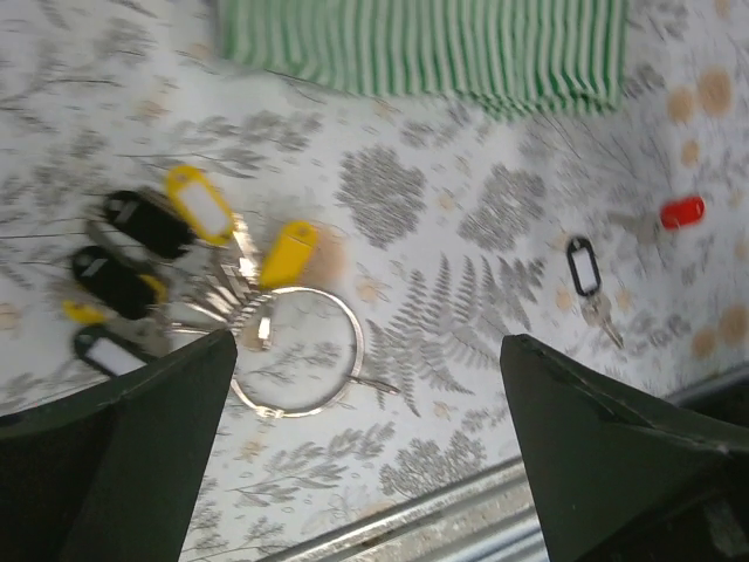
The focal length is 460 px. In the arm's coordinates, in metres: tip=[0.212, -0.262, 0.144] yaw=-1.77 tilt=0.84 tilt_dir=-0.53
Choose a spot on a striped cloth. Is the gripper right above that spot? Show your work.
Striped cloth: pixel (519, 57)
Going straight down, the gripper lands at: (292, 298)
Offset right in the picture ≈ 0.145 m
Offset up in the picture ≈ 0.154 m
Picture right, in the arm's axes = (cos(yaw), sin(yaw)) = (cos(-1.77), sin(-1.77)) = (-0.198, -0.980)
Picture up, in the arm's axes = (-sin(yaw), cos(yaw)) = (0.980, -0.198)
Move = offset right × picture right + offset up × picture up = 0.145 × (-0.198, -0.980) + 0.154 × (0.980, -0.198) = (0.122, -0.173) m
Goal = tip + move = (0.212, -0.262) + (0.122, -0.173) = (0.334, -0.435) m
Length of the move = √(0.122² + (-0.173)²) = 0.212 m
Lined up (within 0.02 m)? 0.212 ≥ 0.02, so no
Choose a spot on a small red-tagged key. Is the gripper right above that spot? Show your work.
Small red-tagged key: pixel (680, 213)
Going straight down, the gripper lands at: (292, 298)
Offset right in the picture ≈ 0.311 m
Offset up in the picture ≈ 0.059 m
Picture right, in the arm's axes = (cos(yaw), sin(yaw)) = (cos(-1.77), sin(-1.77)) = (-0.198, -0.980)
Picture up, in the arm's axes = (-sin(yaw), cos(yaw)) = (0.980, -0.198)
Move = offset right × picture right + offset up × picture up = 0.311 × (-0.198, -0.980) + 0.059 × (0.980, -0.198) = (-0.004, -0.316) m
Goal = tip + move = (0.212, -0.262) + (-0.004, -0.316) = (0.208, -0.578) m
Length of the move = √((-0.004)² + (-0.316)²) = 0.316 m
Lined up (within 0.02 m)? 0.316 ≥ 0.02, so no
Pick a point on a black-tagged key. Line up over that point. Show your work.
Black-tagged key: pixel (131, 213)
Going straight down, the gripper lands at: (292, 298)
Offset right in the picture ≈ -0.086 m
Offset up in the picture ≈ 0.048 m
Picture right, in the arm's axes = (cos(yaw), sin(yaw)) = (cos(-1.77), sin(-1.77)) = (-0.198, -0.980)
Picture up, in the arm's axes = (-sin(yaw), cos(yaw)) = (0.980, -0.198)
Move = offset right × picture right + offset up × picture up = -0.086 × (-0.198, -0.980) + 0.048 × (0.980, -0.198) = (0.064, 0.075) m
Goal = tip + move = (0.212, -0.262) + (0.064, 0.075) = (0.276, -0.187) m
Length of the move = √(0.064² + 0.075²) = 0.099 m
Lined up before the move (within 0.02 m)? 0.099 ≥ 0.02, so no
